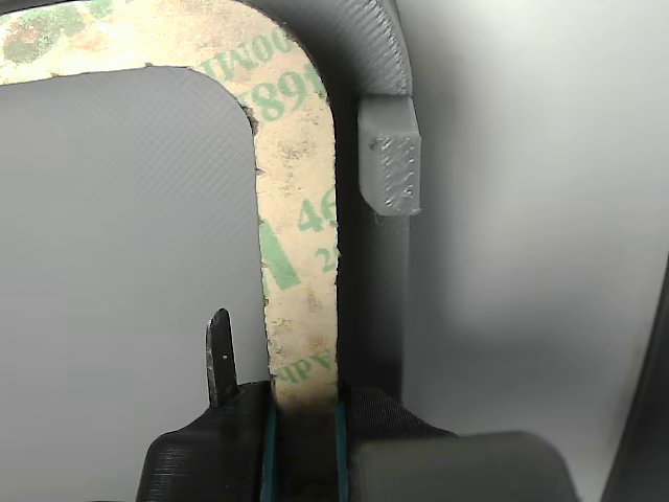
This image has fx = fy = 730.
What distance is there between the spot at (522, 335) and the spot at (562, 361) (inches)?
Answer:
0.7 inches
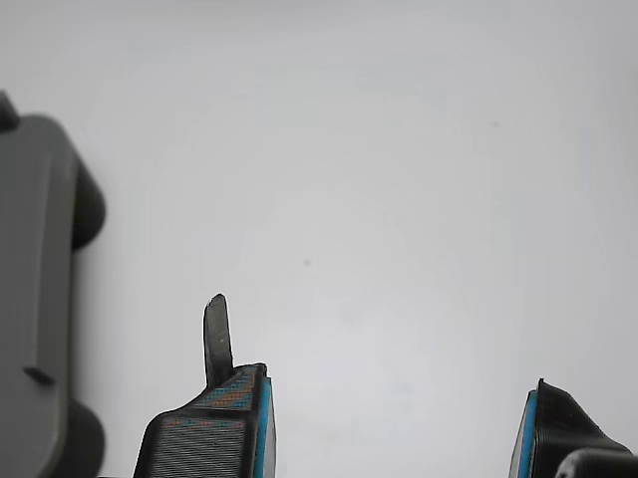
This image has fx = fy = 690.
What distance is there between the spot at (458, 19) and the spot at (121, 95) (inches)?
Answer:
7.6 inches
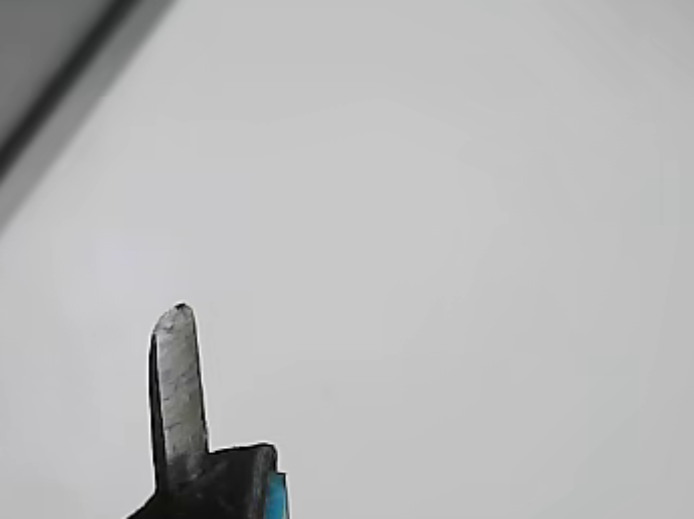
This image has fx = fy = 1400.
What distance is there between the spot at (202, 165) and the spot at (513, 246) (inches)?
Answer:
3.7 inches
